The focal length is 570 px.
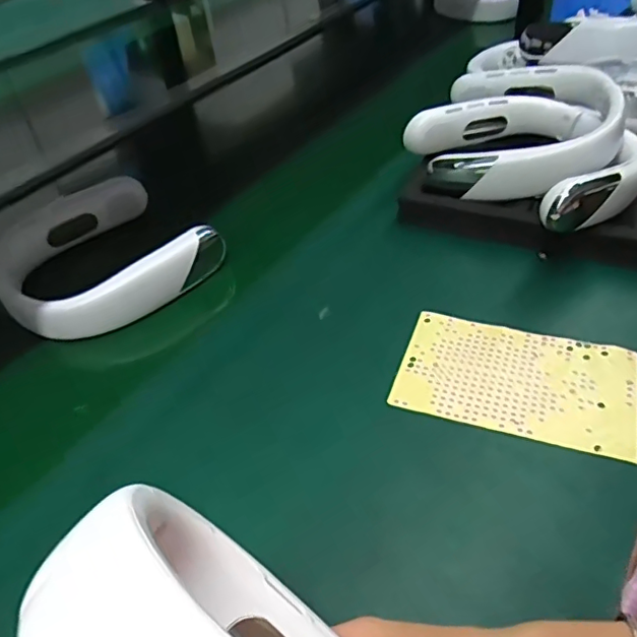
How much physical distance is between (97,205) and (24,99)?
1.149 metres

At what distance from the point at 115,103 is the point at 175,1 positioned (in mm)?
927

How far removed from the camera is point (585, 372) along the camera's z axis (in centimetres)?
46.2

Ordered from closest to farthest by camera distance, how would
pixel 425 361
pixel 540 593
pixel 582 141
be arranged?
pixel 540 593, pixel 425 361, pixel 582 141

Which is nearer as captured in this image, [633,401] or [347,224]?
[633,401]

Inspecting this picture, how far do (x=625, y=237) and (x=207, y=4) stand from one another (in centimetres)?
182.2

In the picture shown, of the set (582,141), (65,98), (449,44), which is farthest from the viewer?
(65,98)

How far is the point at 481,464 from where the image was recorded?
0.408m

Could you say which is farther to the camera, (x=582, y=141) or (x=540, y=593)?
(x=582, y=141)

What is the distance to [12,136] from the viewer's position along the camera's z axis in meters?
1.604

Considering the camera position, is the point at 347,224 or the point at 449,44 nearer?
the point at 347,224

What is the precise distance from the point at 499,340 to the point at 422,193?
20.7cm

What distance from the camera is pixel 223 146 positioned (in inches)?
80.53

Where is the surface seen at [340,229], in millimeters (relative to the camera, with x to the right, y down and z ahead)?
(25, -97, 632)

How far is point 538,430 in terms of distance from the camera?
0.425m

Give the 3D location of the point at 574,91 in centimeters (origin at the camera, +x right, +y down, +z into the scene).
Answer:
(29.2, -25.6, 65.7)

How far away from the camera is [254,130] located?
2.112m

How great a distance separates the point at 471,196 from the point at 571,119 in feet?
0.532

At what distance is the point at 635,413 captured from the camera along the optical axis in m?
0.430

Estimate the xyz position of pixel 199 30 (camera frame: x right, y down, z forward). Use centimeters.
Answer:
(-47.6, -115.8, 242.2)

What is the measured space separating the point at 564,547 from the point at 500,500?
1.96 inches

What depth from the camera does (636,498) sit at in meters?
0.384

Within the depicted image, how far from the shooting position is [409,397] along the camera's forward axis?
0.459m
